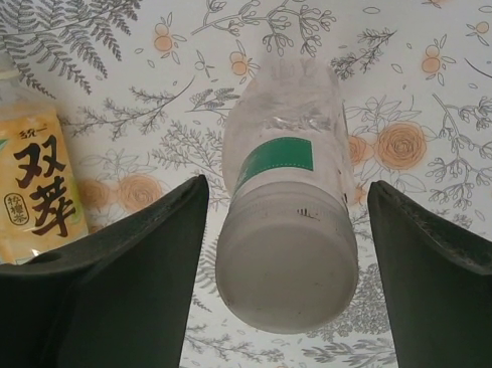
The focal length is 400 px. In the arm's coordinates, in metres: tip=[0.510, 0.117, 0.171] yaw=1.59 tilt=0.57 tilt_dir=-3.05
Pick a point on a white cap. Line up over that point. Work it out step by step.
White cap: pixel (286, 257)
Going straight down, the gripper lands at: (287, 185)
Gap right in the picture ≈ 0.002 m
Gap up in the picture ≈ -0.003 m
Picture right, in the arm's axes = (cos(yaw), sin(yaw)) = (cos(1.59), sin(1.59)) = (-0.019, 1.000)
Picture up, in the arm's axes = (-sin(yaw), cos(yaw)) = (-1.000, -0.019)
Move = gap right · picture right + gap up · picture up = 0.002 · (-0.019, 1.000) + (-0.003) · (-1.000, -0.019) = (0.003, 0.002) m
Goal = tip + move = (0.510, 0.117) + (0.003, 0.002) = (0.513, 0.119) m
Distance to move = √(0.003² + 0.002²) = 0.004 m
Lined up already (within 0.02 m)? 0.004 < 0.02, so yes
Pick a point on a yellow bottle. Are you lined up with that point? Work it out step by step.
Yellow bottle: pixel (20, 171)
Going straight down, the gripper lands at: (287, 185)
Gap right in the picture ≈ -0.186 m
Gap up in the picture ≈ -0.039 m (measured parallel to the ground, though from here the point appears above the landing spot)
Picture right, in the arm's axes = (cos(yaw), sin(yaw)) = (cos(1.59), sin(1.59)) = (-0.019, 1.000)
Picture up, in the arm's axes = (-sin(yaw), cos(yaw)) = (-1.000, -0.019)
Move = gap right · picture right + gap up · picture up = -0.186 · (-0.019, 1.000) + (-0.039) · (-1.000, -0.019) = (0.043, -0.185) m
Goal = tip + move = (0.510, 0.117) + (0.043, -0.185) = (0.553, -0.068) m
Distance to move = √(0.043² + (-0.185)²) = 0.190 m
Lined up (within 0.02 m)? 0.190 ≥ 0.02, so no
